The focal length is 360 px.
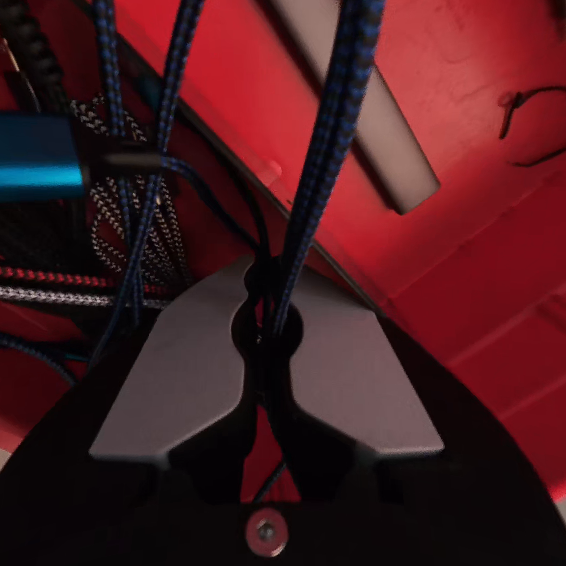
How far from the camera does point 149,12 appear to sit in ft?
0.40

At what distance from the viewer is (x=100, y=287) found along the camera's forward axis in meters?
0.12

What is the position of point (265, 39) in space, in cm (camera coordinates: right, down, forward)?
(-0.7, -8.9, 13.0)

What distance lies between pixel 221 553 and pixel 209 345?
4.5cm

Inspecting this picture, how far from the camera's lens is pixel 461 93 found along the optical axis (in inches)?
5.87

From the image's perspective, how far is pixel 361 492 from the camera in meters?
0.06

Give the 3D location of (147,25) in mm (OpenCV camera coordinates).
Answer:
(-47, -90, 123)

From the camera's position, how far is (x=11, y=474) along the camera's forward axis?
0.06 m

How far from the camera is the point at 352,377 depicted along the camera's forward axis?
0.08 m

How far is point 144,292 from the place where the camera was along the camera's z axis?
0.14 m

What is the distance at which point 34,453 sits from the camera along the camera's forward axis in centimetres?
6.3

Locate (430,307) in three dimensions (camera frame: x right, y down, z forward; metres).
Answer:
(0.069, 0.011, 0.172)

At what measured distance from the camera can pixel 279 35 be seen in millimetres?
131

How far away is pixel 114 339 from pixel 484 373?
134 mm
